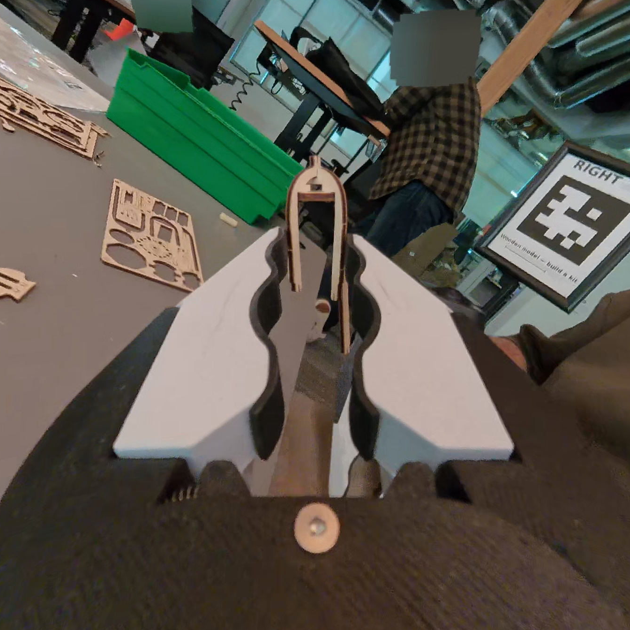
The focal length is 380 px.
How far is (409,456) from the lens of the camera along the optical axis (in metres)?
0.071

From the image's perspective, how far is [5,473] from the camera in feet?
0.539

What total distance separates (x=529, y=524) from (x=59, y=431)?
78 mm

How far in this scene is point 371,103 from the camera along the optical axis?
1578 mm

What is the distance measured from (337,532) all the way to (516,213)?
0.940 metres

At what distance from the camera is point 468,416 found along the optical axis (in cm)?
7.1

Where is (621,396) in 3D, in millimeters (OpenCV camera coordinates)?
(228, 57, 285)

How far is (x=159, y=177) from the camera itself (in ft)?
1.594

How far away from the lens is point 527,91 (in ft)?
11.587

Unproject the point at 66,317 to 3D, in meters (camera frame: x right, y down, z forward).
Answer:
(-0.152, -0.002, 0.237)

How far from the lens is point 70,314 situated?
0.239 metres

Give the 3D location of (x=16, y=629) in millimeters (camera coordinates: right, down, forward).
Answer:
(-33, 34, 48)

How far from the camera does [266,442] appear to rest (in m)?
0.080

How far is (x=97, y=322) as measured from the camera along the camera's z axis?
0.250m
